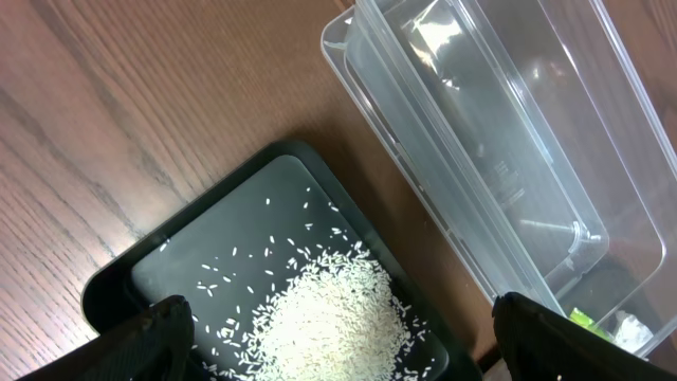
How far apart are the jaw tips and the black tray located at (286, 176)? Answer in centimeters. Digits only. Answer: 19.3
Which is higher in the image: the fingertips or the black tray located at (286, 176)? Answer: the black tray located at (286, 176)
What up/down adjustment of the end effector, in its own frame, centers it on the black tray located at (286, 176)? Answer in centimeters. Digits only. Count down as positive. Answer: 3.9
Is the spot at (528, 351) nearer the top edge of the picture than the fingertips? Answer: no
